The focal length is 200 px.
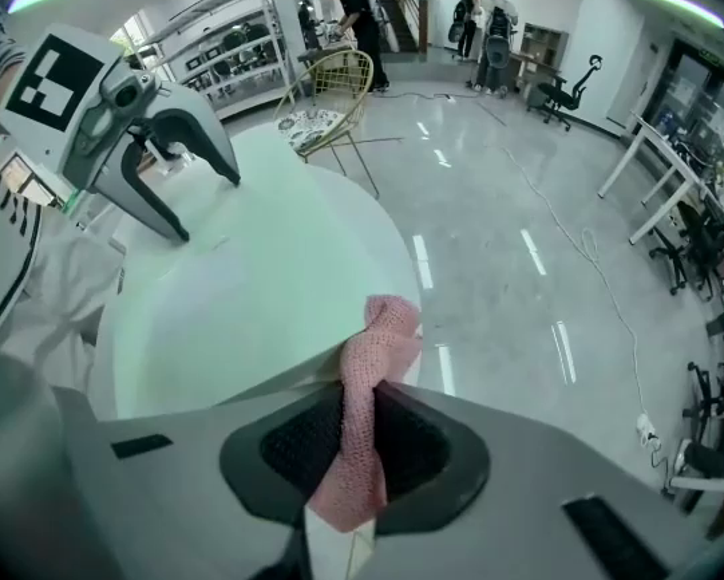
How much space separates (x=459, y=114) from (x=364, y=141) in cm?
116.4

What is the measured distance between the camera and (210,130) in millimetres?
116

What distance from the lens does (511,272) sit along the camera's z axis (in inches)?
33.29

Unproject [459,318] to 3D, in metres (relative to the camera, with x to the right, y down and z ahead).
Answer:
(0.407, 0.119, 0.796)

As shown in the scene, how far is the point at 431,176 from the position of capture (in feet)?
3.830

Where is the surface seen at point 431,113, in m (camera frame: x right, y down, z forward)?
(0.718, -1.800, 1.600)

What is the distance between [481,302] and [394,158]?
1.138 metres

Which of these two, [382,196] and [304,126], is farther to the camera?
[382,196]

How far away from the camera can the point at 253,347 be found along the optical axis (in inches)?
3.80

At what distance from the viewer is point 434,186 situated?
1124mm

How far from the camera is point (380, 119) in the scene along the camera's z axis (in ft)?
5.218

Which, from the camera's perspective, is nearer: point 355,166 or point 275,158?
point 275,158

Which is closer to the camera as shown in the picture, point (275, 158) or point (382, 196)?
point (275, 158)

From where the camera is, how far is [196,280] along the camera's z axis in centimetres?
12.3

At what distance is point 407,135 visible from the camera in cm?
141.2

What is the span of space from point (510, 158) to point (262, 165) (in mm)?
1872

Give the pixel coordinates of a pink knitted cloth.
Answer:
(379, 339)

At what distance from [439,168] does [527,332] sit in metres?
1.134
